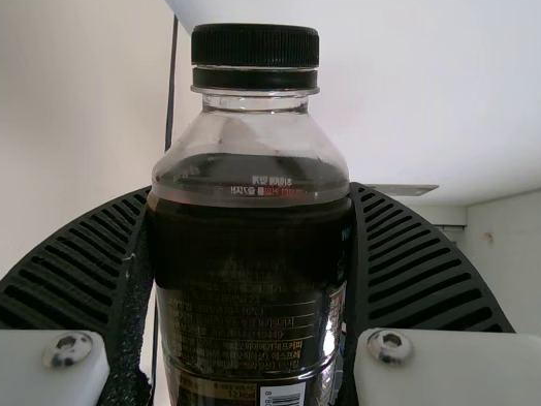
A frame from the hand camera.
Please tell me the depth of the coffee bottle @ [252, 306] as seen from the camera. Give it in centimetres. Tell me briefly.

Relative to the camera, the coffee bottle @ [252, 306] sits at a depth of 10.5 centimetres.

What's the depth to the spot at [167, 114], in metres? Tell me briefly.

The spot at [167, 114] lies at roughly 0.592 metres from the camera.

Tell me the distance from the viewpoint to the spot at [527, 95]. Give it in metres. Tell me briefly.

Seen from the camera, the spot at [527, 95] lies at a depth of 0.846 metres.

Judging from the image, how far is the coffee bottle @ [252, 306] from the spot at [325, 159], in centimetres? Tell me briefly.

Measured in 3D, the distance from the coffee bottle @ [252, 306] to the spot at [325, 159] is 4.3 centimetres.

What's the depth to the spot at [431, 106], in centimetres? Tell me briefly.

Measured from the camera, the spot at [431, 106] is 94.8 centimetres away.

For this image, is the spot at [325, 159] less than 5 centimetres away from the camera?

no

